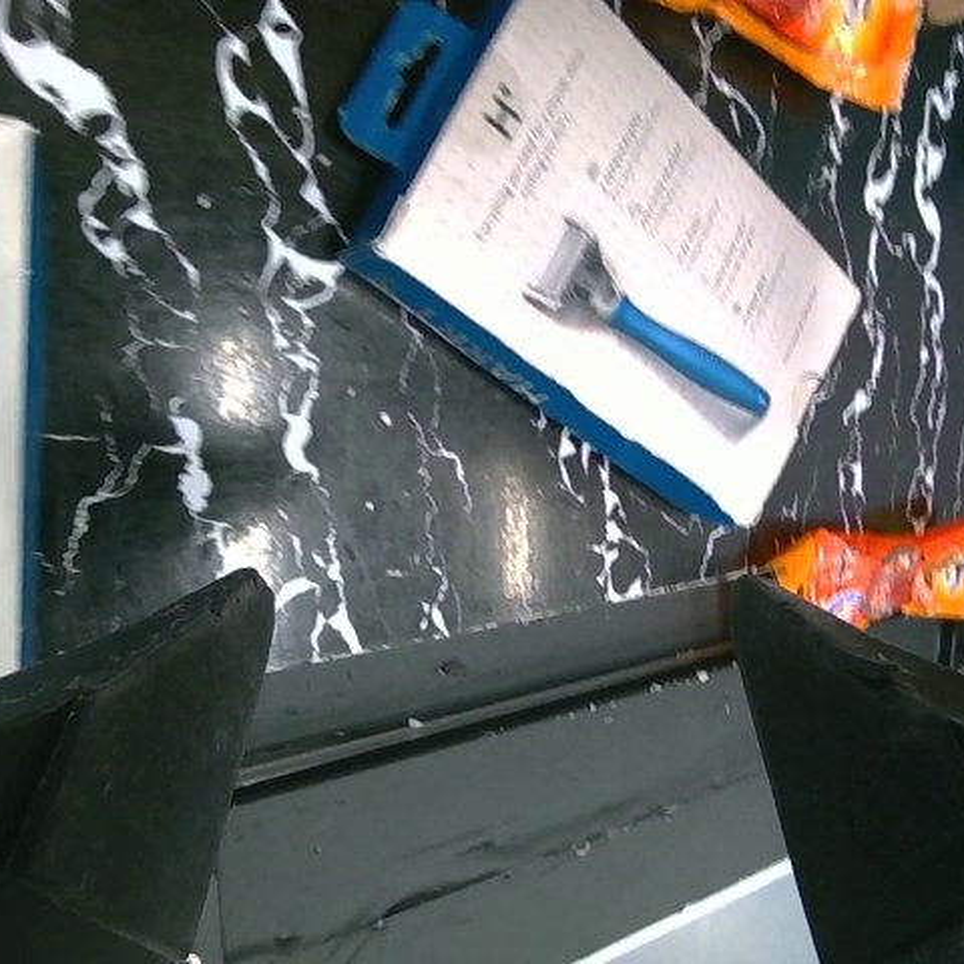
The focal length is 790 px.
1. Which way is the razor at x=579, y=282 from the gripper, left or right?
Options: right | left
right
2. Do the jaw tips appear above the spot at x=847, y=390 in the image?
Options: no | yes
no
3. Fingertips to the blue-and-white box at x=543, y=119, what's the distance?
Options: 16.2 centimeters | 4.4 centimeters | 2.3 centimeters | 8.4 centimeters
16.2 centimeters
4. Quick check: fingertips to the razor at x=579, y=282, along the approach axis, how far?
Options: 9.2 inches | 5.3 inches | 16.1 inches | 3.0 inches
5.3 inches
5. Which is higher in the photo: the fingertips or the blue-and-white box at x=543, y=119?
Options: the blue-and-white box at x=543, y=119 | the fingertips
the blue-and-white box at x=543, y=119
